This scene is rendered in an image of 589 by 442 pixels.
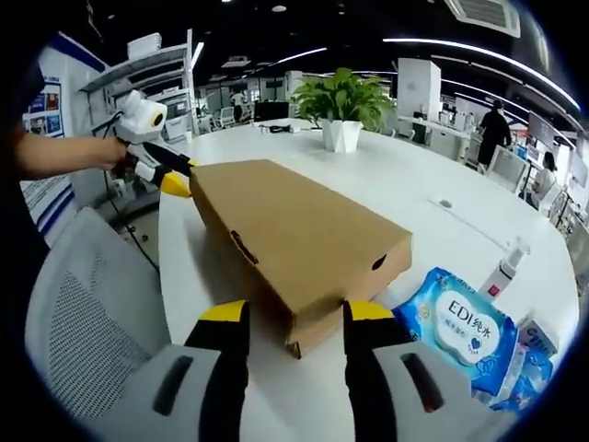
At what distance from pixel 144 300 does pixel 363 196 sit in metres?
0.461

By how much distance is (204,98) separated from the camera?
16.768ft

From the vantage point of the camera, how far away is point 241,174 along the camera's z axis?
0.256 meters

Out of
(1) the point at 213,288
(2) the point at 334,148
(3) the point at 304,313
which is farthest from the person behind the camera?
(2) the point at 334,148

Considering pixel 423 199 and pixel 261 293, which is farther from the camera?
pixel 423 199

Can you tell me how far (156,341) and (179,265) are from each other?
13.8cm

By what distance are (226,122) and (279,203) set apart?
18.619 feet

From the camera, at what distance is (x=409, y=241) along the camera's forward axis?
16.4 cm

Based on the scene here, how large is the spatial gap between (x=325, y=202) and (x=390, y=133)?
9.574 ft

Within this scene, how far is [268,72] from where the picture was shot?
5311 millimetres

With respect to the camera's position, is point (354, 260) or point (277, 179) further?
point (277, 179)

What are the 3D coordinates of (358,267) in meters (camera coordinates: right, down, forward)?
(0.041, 0.032, 0.118)

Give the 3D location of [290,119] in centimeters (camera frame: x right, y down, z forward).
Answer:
(-4.8, -89.8, 161.2)

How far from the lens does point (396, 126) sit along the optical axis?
8.362 feet

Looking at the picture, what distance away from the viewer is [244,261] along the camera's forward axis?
127 millimetres

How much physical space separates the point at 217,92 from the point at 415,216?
23.102ft

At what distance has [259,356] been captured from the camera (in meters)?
0.165

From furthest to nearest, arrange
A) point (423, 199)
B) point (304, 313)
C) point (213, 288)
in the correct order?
point (423, 199), point (213, 288), point (304, 313)

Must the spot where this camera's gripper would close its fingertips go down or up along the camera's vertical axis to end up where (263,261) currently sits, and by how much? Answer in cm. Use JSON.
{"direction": "up", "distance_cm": 2.8}

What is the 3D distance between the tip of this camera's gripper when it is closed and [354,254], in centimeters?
4.2

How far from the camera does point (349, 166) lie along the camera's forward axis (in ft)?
1.903

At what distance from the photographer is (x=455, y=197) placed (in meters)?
0.412

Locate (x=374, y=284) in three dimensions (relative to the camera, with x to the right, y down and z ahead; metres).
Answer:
(0.062, 0.054, 0.139)

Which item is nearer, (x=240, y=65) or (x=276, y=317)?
(x=276, y=317)

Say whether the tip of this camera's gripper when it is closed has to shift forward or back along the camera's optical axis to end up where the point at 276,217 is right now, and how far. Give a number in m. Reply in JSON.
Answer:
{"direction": "forward", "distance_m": 0.034}

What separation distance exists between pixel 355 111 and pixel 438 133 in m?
2.640

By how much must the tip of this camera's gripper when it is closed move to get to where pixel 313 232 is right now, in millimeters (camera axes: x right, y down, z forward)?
(2, -44, 18)
